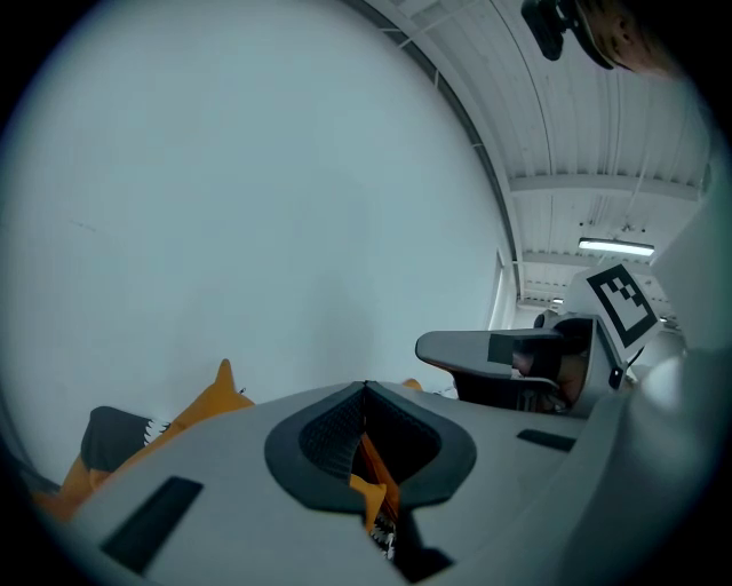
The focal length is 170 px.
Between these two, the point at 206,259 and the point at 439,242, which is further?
the point at 439,242

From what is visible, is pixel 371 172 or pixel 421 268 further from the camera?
pixel 421 268

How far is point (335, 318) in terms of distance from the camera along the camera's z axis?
483mm

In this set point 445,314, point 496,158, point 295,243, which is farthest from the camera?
point 496,158

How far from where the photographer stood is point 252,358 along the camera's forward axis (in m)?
0.35

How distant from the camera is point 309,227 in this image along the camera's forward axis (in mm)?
408

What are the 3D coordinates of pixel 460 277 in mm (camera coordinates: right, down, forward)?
(597, -101, 1031)

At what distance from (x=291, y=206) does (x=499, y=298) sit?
3.84 meters

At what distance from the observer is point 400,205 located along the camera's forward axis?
24.09 inches

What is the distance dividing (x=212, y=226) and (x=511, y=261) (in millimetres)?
4154

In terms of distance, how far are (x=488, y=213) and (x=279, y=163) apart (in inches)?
76.63

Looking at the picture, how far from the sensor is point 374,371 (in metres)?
0.61

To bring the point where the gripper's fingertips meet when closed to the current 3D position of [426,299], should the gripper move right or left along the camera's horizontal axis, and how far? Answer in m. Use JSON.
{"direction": "right", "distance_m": 0.265}

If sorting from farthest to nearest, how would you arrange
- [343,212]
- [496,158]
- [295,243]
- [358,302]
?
[496,158], [358,302], [343,212], [295,243]

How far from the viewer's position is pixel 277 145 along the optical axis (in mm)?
320

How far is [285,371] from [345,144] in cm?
67.6

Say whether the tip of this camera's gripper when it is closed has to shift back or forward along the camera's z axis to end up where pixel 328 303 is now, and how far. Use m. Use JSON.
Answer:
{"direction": "forward", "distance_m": 0.356}

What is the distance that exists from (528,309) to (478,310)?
17.315ft

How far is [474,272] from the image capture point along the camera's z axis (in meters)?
1.21

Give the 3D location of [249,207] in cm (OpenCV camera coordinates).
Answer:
(-25.6, -18.7, 31.4)

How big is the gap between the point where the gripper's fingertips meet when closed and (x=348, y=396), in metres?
0.03

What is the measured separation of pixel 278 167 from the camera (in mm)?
335

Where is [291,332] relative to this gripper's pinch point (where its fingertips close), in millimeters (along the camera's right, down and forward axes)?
(-197, 44, 295)

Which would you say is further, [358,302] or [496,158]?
[496,158]

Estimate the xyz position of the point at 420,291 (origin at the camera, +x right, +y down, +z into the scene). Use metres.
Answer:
(0.232, -0.009, 0.739)

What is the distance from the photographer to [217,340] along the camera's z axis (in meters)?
0.30

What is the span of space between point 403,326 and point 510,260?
346.2 centimetres
